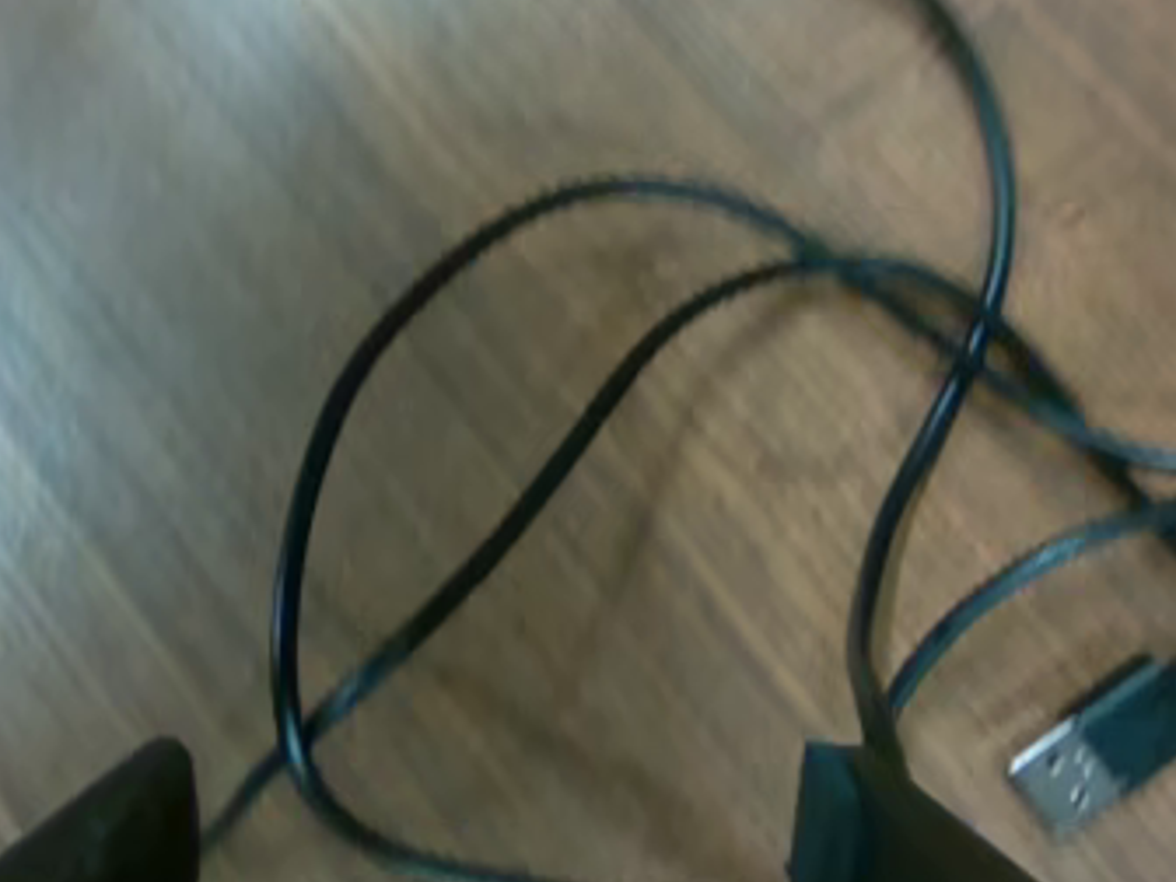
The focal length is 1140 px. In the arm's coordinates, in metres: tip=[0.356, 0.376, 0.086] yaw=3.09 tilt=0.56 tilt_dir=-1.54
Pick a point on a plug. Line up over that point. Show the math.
Plug: at (1135, 722)
Spot straight below the gripper: (547, 663)
Gap right in the image ≈ 0.094 m
Gap up in the image ≈ -0.008 m
Image right, in the arm's axes = (cos(yaw), sin(yaw)) = (cos(3.09), sin(3.09)) = (-0.999, 0.052)
Image up, in the arm's axes = (-sin(yaw), cos(yaw)) = (-0.052, -0.999)
Move = gap right · image right + gap up · image up = 0.094 · (-0.999, 0.052) + (-0.008) · (-0.052, -0.999) = (-0.093, 0.013) m
Goal = tip + move = (0.356, 0.376) + (-0.093, 0.013) = (0.263, 0.389) m
Length of the move = √((-0.093)² + 0.013²) = 0.094 m
Already lined up (within 0.02 m)? 0.094 ≥ 0.02, so no
